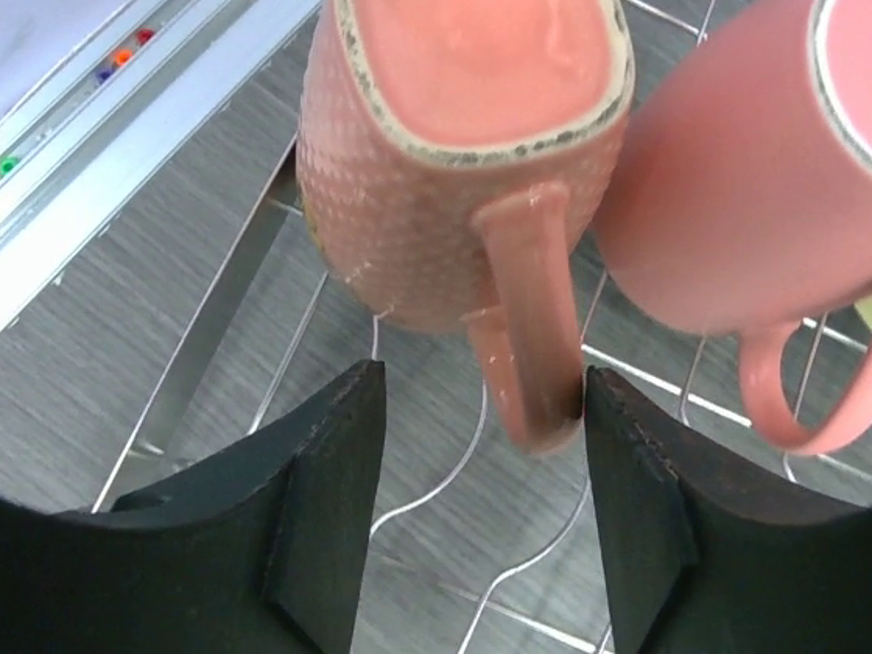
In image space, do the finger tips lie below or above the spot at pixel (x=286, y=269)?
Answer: below
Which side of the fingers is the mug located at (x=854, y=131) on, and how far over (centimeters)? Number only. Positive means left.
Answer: -6.8
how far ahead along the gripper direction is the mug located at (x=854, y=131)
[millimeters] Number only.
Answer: 17
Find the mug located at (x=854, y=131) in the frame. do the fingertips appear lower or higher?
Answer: lower
